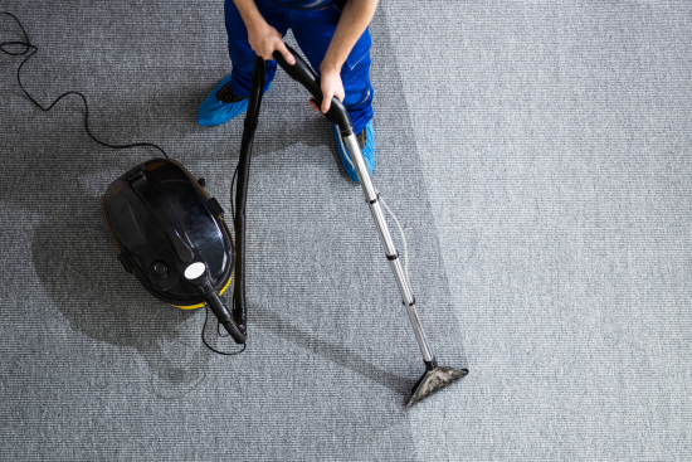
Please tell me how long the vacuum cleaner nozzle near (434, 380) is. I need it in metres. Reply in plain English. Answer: Roughly 0.22 meters at its longest.
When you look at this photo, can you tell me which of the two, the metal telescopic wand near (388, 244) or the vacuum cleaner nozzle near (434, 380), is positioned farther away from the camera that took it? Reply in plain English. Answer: The vacuum cleaner nozzle, it's more distant.
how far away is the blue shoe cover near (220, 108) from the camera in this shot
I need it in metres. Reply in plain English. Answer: I'd say 1.85 meters.
